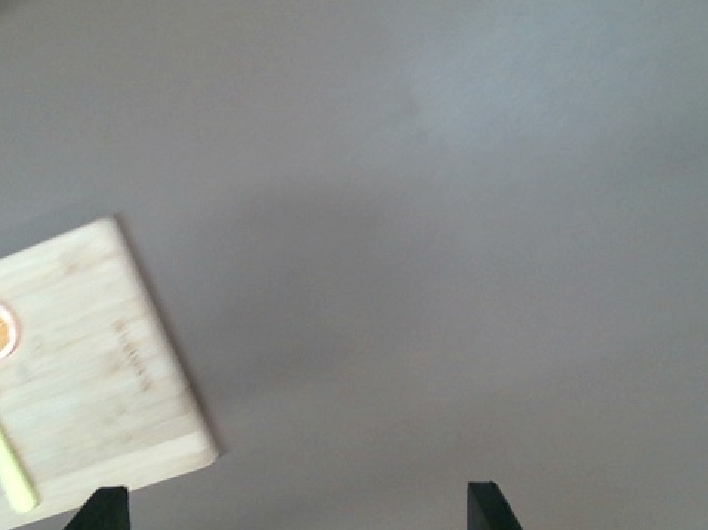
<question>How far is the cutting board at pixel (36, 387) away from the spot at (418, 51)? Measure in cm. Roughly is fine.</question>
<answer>43</answer>
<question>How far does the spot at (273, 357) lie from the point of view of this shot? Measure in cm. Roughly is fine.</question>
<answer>50</answer>
